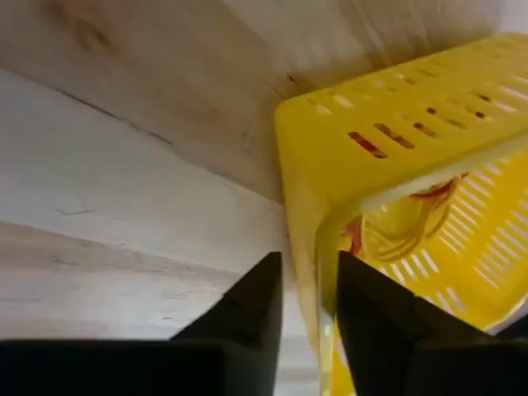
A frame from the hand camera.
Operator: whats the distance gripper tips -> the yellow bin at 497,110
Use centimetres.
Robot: 6.4 cm
